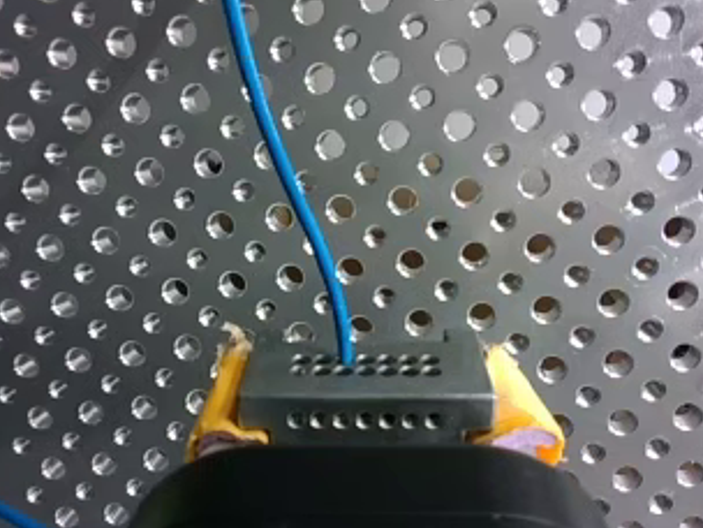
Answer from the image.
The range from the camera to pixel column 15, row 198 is two hundred thirty-four millimetres.
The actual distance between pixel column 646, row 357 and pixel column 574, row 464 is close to forty-three millimetres.
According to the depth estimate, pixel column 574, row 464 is two hundred thirty millimetres from the camera.
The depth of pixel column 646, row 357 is two hundred nineteen millimetres.
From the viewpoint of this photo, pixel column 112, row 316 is two hundred thirty-nine millimetres away.
